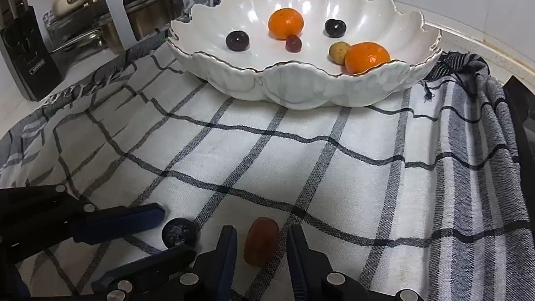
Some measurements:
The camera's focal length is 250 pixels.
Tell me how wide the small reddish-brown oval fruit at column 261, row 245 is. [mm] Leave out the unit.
18
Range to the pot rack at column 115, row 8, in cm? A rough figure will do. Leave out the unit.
27
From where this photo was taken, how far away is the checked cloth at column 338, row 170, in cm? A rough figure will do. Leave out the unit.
16
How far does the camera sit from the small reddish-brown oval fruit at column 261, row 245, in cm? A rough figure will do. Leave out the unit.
13
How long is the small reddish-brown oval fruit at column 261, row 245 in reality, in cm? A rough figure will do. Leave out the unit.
3
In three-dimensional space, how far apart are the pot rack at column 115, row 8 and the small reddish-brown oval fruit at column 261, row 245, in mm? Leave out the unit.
384
